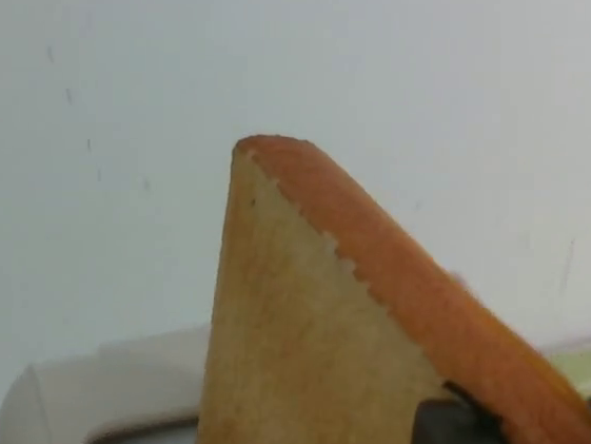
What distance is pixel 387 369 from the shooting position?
0.140 meters

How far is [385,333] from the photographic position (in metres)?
0.142

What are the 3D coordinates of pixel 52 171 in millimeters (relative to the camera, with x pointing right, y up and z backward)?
(-110, 23, -422)

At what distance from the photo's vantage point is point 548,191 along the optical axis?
1.833 ft

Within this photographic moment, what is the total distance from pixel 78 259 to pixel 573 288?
31.2 centimetres

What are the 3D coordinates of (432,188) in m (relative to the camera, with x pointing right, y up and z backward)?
(0.071, 0.018, -0.521)

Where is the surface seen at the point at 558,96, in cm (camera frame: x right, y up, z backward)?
(13.7, 6.6, -53.0)

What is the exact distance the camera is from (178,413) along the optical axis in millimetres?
304

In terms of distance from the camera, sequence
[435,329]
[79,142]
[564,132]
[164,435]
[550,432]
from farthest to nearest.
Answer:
[564,132], [79,142], [164,435], [435,329], [550,432]

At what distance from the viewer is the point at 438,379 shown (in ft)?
0.416

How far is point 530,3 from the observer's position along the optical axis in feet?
1.620

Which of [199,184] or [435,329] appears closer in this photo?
[435,329]

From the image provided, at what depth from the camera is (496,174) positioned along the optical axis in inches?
21.13

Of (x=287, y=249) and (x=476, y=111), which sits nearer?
(x=287, y=249)

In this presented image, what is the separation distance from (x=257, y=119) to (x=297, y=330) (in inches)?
11.71

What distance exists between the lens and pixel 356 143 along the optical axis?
1.598ft

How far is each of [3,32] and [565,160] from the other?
1.046ft

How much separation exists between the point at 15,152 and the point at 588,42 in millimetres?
301

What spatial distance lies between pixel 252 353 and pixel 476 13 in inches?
13.28

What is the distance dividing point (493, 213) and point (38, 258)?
25.5 centimetres

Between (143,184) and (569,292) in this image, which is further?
(569,292)

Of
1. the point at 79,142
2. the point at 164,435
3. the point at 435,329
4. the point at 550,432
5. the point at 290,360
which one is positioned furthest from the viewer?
the point at 79,142

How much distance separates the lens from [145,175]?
0.443 m
